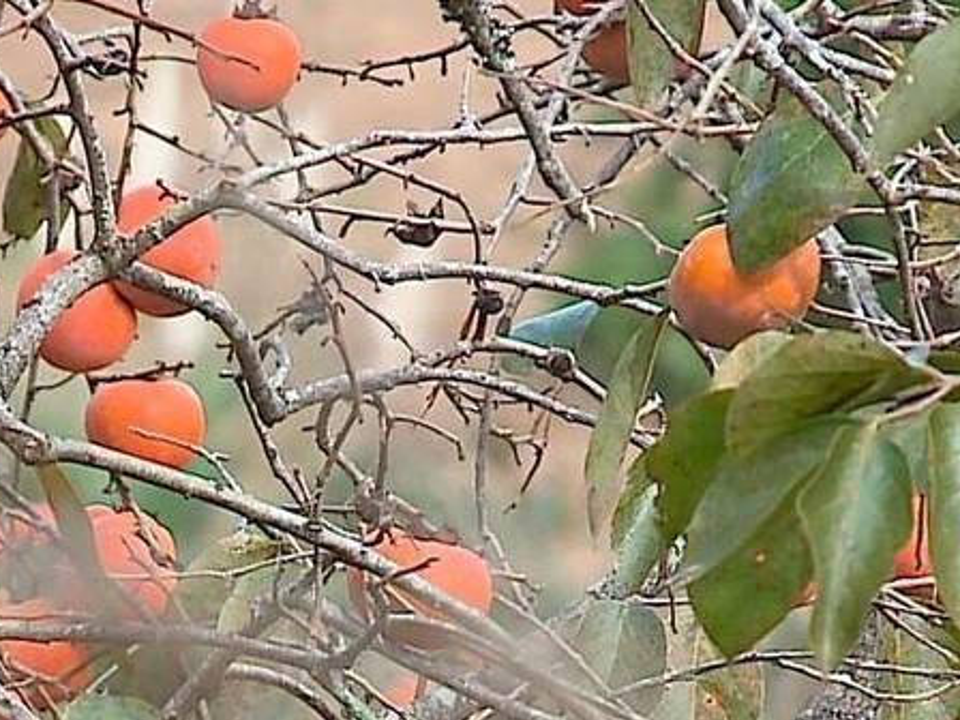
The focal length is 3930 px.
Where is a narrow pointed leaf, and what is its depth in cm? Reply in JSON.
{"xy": [851, 534], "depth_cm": 169.2}
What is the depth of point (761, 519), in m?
1.746
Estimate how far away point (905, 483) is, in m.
1.704
